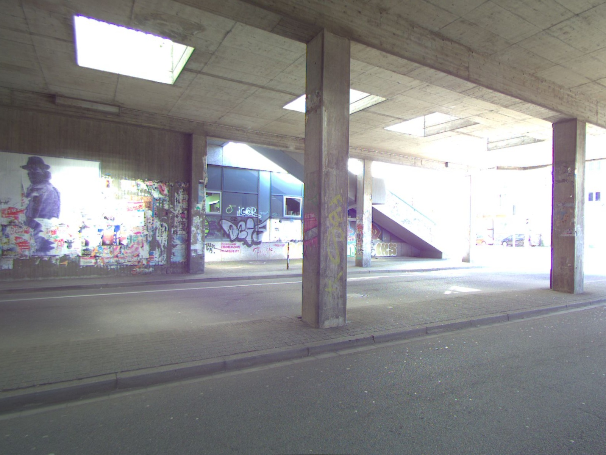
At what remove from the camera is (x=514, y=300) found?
23.9 ft

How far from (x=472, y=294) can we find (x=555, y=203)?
11.1ft

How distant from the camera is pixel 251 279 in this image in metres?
11.3

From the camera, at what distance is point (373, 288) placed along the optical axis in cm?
935

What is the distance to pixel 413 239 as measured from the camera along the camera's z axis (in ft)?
69.1

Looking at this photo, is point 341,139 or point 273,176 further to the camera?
point 273,176

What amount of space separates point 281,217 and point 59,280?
9.75m

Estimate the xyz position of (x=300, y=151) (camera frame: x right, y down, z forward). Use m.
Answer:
(-0.03, -1.09, 5.56)

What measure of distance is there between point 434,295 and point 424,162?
11.3 meters

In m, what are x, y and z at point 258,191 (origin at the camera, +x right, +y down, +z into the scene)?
(-2.04, -1.61, 17.49)

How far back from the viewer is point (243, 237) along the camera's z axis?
17.1 m

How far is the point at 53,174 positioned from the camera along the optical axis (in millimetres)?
10786

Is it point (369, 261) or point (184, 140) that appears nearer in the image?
point (184, 140)

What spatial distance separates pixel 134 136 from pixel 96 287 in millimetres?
4691

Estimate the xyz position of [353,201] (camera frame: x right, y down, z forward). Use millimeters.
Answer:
(2250, -1088, 16533)

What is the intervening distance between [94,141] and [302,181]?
8510mm

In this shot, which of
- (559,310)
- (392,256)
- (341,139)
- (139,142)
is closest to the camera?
(341,139)

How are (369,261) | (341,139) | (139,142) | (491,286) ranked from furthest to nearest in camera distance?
1. (369,261)
2. (139,142)
3. (491,286)
4. (341,139)

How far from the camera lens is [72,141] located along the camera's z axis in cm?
1099

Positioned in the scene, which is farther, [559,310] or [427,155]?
[427,155]

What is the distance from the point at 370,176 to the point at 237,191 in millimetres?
6034

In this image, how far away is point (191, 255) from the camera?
488 inches

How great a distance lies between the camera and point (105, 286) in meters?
9.74
